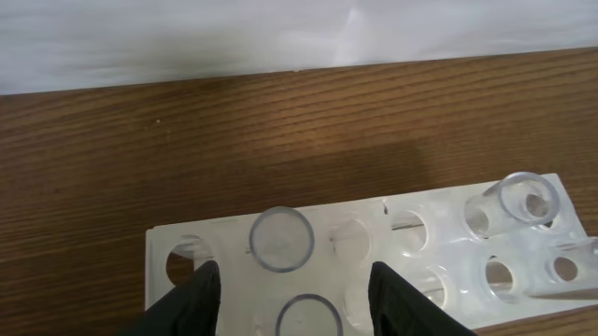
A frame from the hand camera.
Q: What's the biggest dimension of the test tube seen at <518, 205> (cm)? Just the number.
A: 4
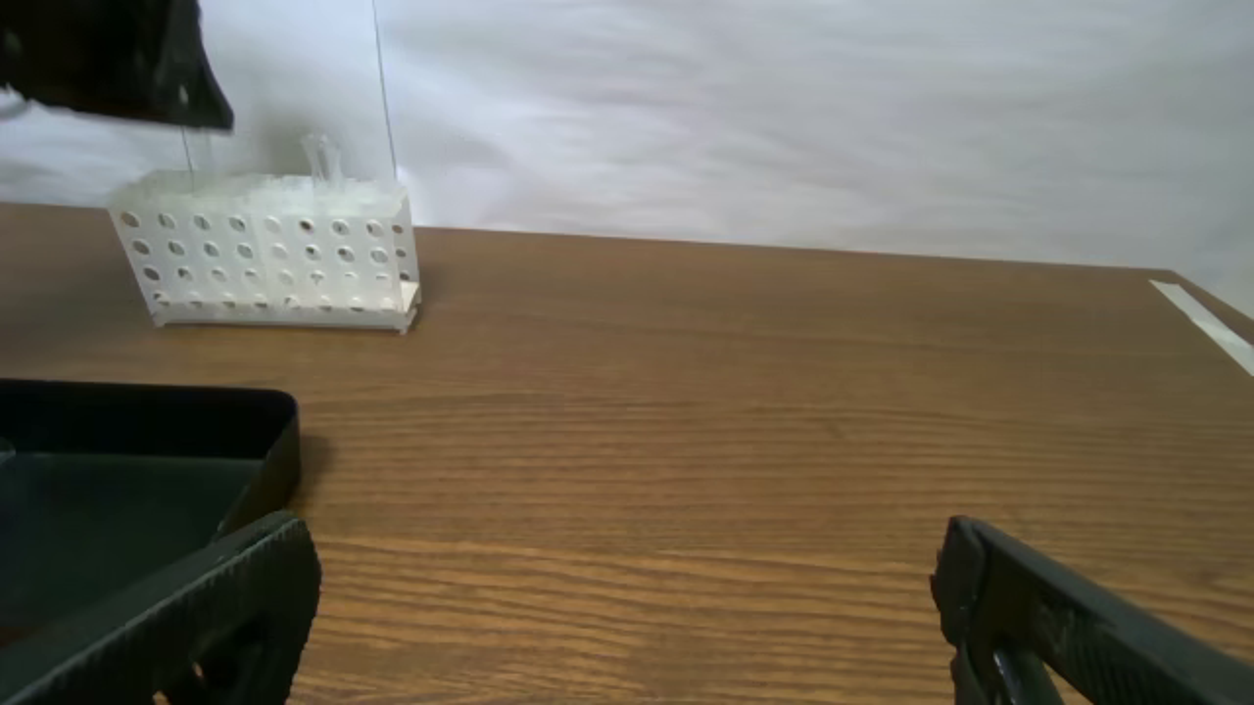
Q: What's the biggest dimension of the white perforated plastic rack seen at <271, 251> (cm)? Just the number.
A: 19
